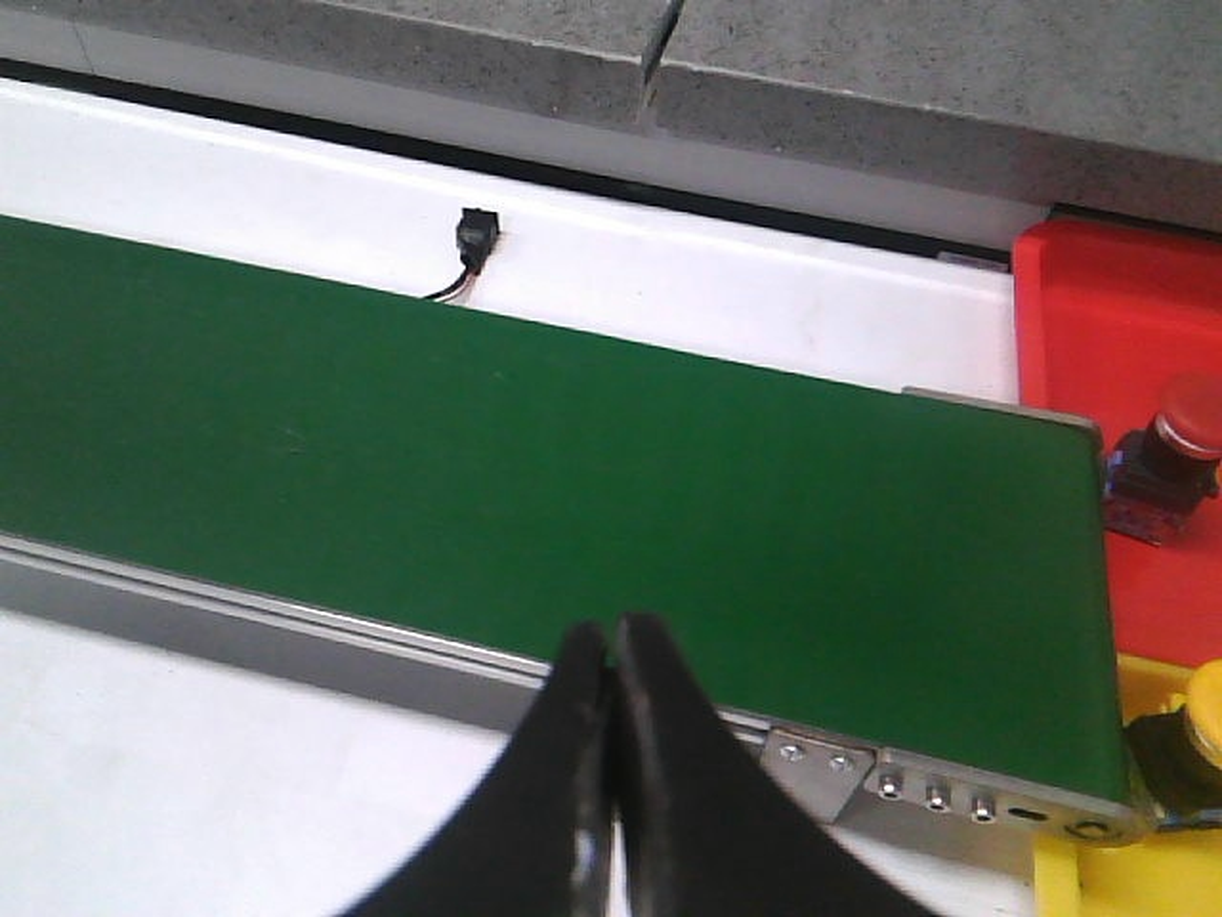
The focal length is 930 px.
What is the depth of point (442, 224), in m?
0.520
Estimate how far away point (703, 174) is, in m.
0.519
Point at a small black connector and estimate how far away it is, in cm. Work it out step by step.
Pixel: (478, 234)
Edge pixels: (478, 209), (478, 274)
Size in the image = 274 - 209 = 65 px
Physical size ≈ 3.6 cm
Distance = focal length · physical size / size in the image = 930 · 3.6 / 65 = 51.5 cm
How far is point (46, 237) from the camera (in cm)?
40.4
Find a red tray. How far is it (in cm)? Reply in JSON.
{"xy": [1117, 306], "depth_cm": 49.1}
